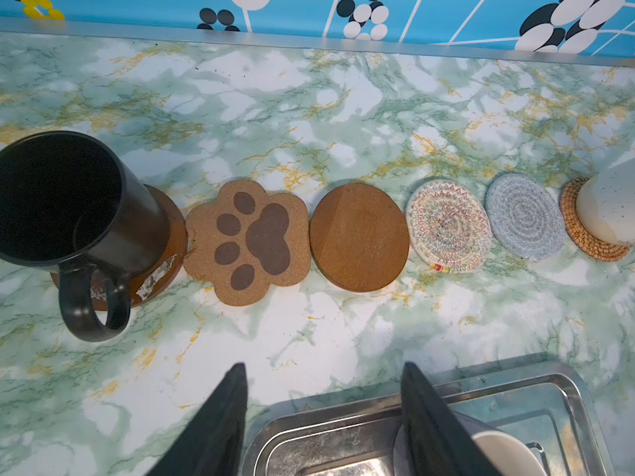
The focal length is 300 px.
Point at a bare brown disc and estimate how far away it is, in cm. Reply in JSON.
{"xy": [360, 237], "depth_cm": 31.4}
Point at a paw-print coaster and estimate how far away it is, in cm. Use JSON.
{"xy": [247, 242], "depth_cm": 29.6}
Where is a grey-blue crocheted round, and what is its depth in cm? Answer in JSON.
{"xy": [526, 216], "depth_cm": 36.4}
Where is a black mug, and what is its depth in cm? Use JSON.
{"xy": [66, 201], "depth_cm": 23.4}
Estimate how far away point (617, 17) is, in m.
0.47
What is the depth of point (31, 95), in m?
0.30
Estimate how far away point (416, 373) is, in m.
0.09
